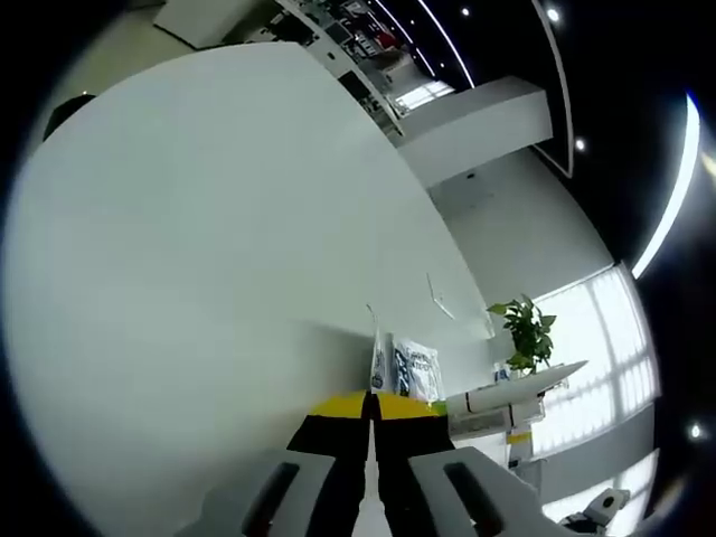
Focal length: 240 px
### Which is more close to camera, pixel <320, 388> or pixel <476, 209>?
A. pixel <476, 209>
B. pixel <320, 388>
B

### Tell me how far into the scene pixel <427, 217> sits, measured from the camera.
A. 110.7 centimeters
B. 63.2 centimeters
B

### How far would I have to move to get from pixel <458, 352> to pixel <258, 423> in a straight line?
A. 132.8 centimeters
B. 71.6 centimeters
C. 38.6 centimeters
C

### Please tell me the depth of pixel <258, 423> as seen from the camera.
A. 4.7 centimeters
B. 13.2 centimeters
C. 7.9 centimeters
C

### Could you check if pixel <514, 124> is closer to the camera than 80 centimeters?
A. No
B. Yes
A

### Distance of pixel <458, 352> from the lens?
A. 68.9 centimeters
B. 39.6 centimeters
B

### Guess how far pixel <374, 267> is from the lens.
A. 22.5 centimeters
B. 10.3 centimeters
A

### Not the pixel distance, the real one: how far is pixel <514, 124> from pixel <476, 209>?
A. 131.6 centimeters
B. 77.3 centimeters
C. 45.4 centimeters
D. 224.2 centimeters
A

